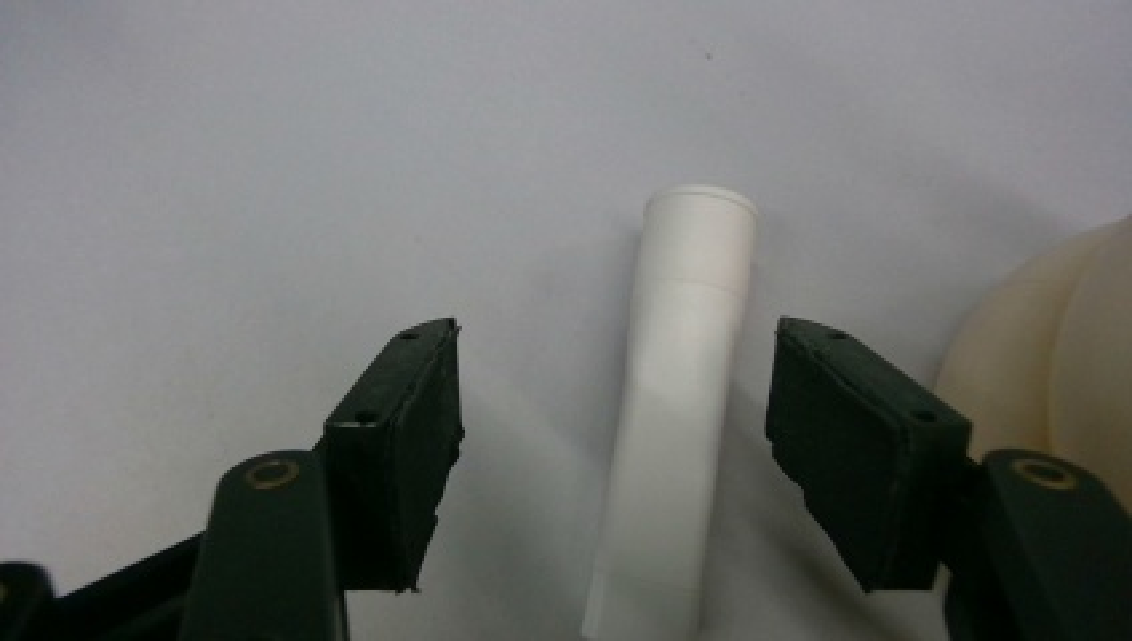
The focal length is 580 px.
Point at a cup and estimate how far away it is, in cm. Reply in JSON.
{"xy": [1069, 361], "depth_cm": 8.3}
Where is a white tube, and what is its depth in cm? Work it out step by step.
Location: (682, 401)
Opposite edges: (623, 408), (720, 423)
Apparent size = √((720 - 623)² + (423 - 408)²) = 98 px
Actual size ≈ 1.8 cm
Distance from the camera = focal length × actual size / apparent size = 580 × 1.8 / 98 = 10.7 cm
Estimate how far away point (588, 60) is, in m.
0.160
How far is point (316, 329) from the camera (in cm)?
14.0
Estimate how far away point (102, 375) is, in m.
0.140
